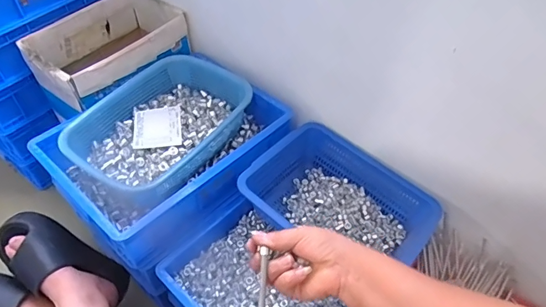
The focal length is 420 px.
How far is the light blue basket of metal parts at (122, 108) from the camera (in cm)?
82.5
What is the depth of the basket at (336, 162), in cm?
77.8
